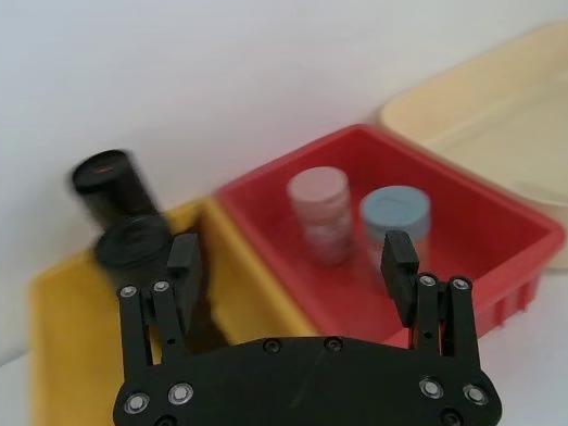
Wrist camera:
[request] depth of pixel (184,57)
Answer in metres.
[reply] 0.354 metres
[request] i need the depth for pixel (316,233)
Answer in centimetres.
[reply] 38.4 centimetres
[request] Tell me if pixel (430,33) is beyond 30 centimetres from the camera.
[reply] Yes
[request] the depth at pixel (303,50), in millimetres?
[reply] 409 millimetres
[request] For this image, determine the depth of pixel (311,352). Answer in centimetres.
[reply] 11.0 centimetres
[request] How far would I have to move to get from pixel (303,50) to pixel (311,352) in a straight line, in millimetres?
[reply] 356 millimetres
